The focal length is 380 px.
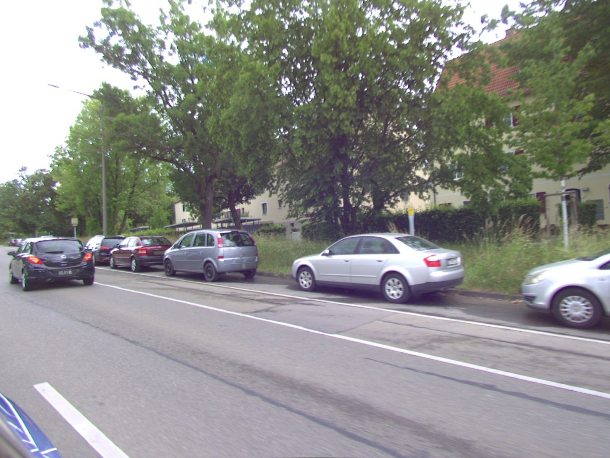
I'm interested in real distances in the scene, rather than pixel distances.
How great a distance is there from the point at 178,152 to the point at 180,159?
3846mm

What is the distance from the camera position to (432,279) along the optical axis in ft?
24.0

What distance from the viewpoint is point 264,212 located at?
4749 cm

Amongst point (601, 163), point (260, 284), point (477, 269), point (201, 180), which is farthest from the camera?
point (201, 180)

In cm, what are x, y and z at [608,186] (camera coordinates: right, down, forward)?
(1735, -234, 2104)

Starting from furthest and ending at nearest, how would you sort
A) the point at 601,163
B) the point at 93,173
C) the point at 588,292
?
the point at 93,173 > the point at 601,163 > the point at 588,292

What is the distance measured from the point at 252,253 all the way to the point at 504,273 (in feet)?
24.0

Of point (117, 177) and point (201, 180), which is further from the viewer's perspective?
point (117, 177)

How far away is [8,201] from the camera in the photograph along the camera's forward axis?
80116 mm

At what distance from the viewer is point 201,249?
1216 centimetres

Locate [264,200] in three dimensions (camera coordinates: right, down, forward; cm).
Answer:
(-495, -333, 4676)

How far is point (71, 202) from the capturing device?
132 ft

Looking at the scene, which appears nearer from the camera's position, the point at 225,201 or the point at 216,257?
the point at 216,257

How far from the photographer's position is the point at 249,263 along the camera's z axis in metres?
12.1

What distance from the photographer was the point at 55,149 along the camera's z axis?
134ft

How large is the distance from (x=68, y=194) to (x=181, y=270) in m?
33.8

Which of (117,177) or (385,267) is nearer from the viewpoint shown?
(385,267)

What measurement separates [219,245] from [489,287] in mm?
7503

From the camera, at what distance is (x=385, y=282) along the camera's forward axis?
808 centimetres

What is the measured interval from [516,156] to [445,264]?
868cm

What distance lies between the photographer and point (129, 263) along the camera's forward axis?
15.6 meters

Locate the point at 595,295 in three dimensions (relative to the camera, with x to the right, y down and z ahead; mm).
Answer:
(4254, 951, 5400)

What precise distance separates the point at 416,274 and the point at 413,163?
30.3 feet
